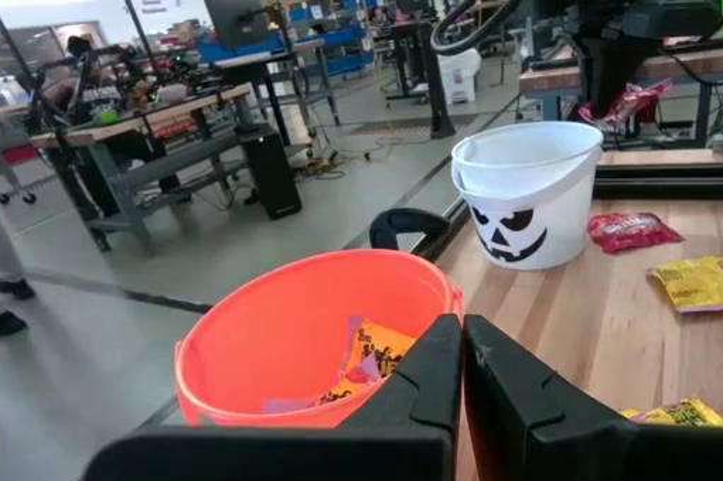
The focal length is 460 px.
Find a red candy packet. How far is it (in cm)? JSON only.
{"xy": [621, 232], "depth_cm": 47.6}
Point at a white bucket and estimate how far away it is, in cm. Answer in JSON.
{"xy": [529, 217], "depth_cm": 42.6}
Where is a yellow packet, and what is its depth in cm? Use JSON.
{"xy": [712, 283], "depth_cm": 37.9}
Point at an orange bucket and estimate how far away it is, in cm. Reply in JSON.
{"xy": [263, 348], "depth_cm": 29.2}
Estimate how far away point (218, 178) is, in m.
3.561
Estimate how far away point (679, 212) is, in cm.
51.1
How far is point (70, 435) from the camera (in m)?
1.639
